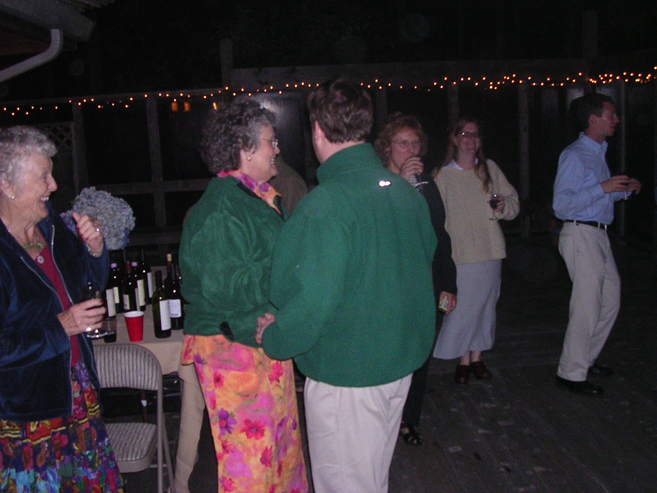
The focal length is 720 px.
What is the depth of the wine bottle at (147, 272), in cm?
408.2
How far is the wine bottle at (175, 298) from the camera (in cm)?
340.2
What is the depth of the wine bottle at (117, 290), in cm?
395.4
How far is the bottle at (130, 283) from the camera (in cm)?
380.3
